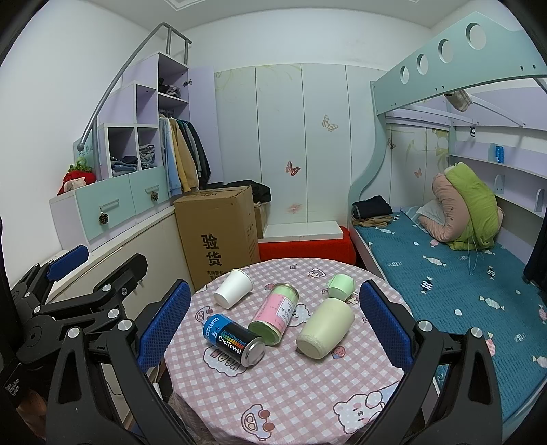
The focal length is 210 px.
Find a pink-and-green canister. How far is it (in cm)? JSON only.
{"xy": [274, 317], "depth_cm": 36.7}
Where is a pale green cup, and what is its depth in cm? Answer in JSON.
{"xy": [325, 328], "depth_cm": 31.9}
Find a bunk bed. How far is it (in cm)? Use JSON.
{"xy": [444, 267], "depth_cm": 89.8}
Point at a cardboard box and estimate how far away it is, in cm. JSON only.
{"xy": [219, 236], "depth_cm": 123.5}
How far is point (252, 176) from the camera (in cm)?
181.1
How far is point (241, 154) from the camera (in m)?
1.75
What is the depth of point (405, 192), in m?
1.70
